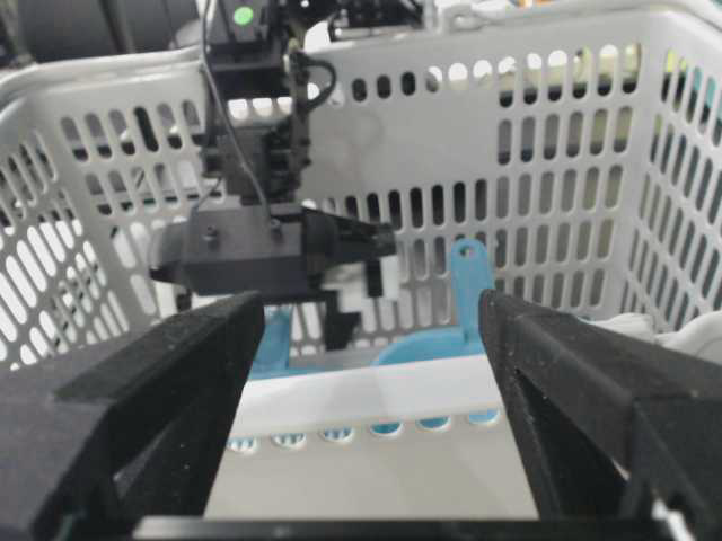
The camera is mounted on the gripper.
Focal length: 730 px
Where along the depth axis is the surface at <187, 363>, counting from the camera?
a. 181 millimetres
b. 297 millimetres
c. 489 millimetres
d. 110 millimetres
d
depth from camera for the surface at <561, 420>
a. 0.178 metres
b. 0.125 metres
b
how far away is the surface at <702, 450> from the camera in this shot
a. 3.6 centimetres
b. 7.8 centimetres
b
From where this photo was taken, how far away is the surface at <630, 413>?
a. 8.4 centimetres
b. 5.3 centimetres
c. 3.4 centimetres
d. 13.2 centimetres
a
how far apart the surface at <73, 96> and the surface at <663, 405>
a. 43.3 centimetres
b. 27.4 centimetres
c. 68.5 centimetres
a
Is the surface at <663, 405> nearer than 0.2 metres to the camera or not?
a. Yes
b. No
a
